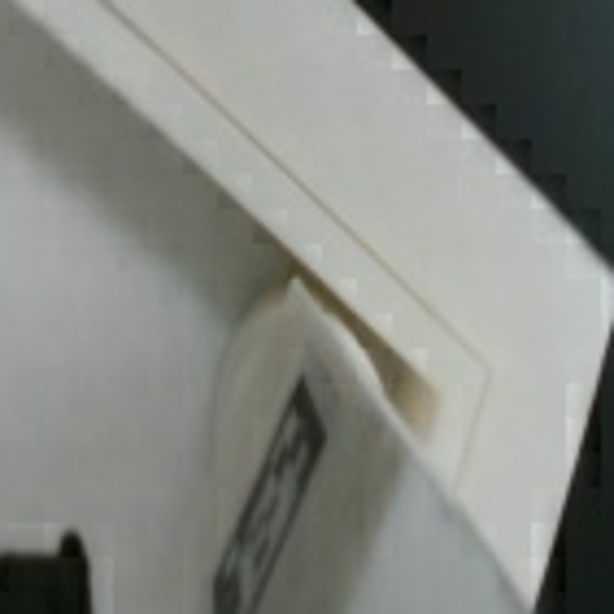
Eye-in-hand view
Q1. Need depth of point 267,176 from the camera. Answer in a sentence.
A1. I'd estimate 0.116 m.

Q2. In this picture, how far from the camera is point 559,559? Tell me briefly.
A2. Maybe 0.163 m.

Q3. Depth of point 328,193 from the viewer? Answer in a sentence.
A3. I'd say 0.117 m.

